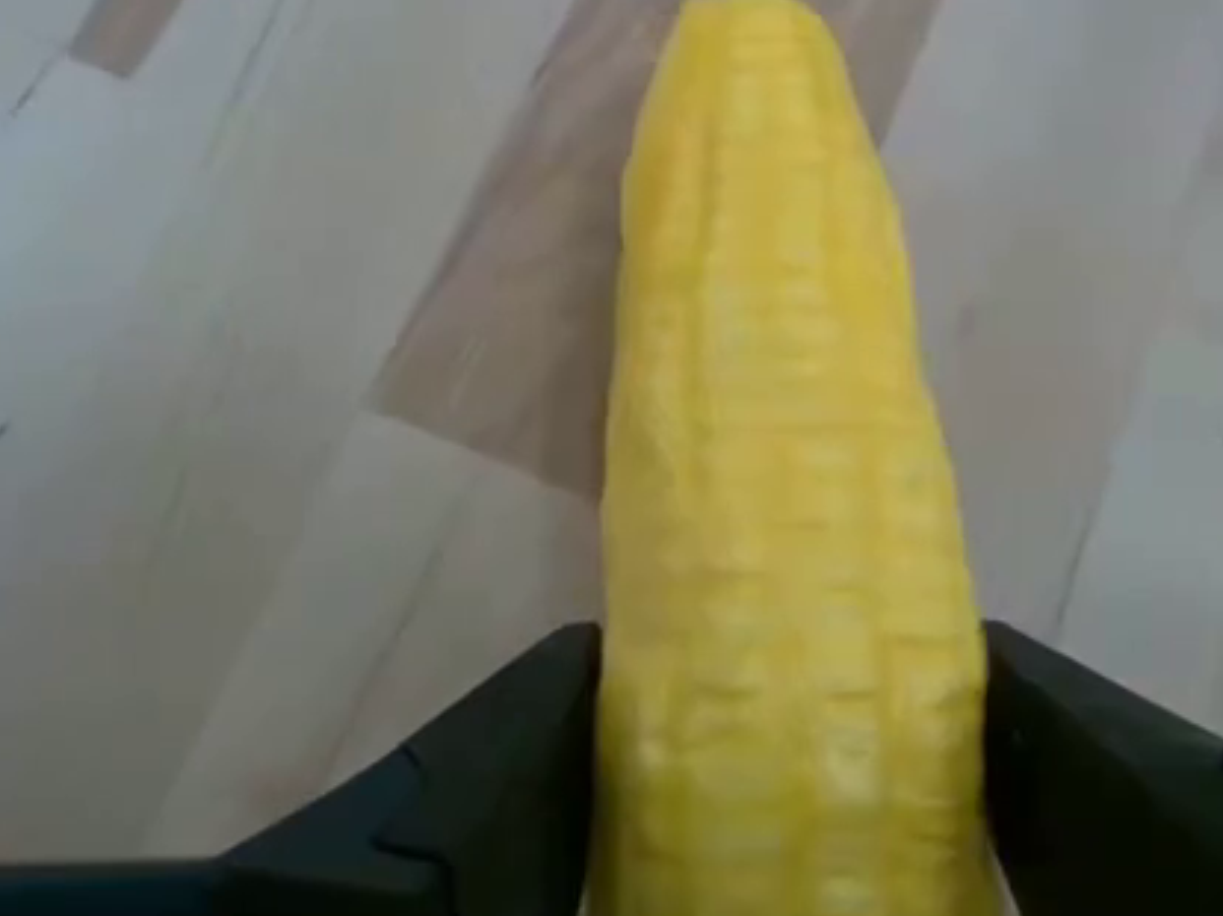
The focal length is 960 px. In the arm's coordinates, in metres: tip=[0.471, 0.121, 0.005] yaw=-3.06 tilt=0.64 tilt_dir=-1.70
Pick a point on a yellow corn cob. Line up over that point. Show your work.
Yellow corn cob: pixel (787, 412)
Spot straight below the gripper: (785, 668)
Error right in the picture ≈ -0.005 m
Error up in the picture ≈ 0.022 m
Picture right, in the arm's axes = (cos(yaw), sin(yaw)) = (cos(-3.06), sin(-3.06)) = (-0.997, -0.082)
Picture up, in the arm's axes = (-sin(yaw), cos(yaw)) = (0.082, -0.997)
Move = error right · picture right + error up · picture up = -0.005 · (-0.997, -0.082) + 0.022 · (0.082, -0.997) = (0.007, -0.022) m
Target = tip + move = (0.471, 0.121) + (0.007, -0.022) = (0.478, 0.099) m
Distance to move = √(0.007² + (-0.022)²) = 0.023 m
Lined up already (within 0.02 m)? 0.023 ≥ 0.02, so no
